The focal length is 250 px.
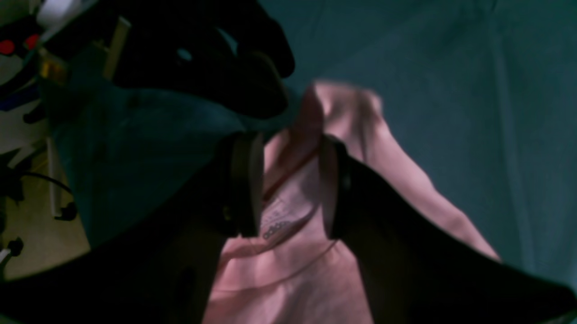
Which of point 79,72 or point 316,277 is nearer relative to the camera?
point 316,277

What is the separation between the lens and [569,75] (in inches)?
7.52

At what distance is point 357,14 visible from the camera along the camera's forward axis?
224 mm

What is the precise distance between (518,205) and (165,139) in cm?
27.7

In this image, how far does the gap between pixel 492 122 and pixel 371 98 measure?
94mm

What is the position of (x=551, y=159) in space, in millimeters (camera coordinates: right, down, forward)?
(193, -2, 179)

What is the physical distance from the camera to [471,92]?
19.7cm

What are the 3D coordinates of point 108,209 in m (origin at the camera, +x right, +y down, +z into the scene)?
(-0.150, 0.039, 0.204)

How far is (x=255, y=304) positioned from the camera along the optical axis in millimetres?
172

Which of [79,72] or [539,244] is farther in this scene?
[79,72]

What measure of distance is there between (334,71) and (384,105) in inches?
2.04

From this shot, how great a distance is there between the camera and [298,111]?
8.22 inches

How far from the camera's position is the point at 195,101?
214 mm

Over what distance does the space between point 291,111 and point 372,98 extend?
0.067 meters

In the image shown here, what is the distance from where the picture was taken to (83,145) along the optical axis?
222 mm

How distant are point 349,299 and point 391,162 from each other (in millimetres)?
102

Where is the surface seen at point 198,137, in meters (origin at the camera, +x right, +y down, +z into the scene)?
(-0.076, -0.021, 0.209)

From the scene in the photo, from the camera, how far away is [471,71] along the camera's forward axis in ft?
0.660

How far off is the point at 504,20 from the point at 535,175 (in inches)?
5.34

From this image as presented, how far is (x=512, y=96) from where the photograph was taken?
7.59 inches
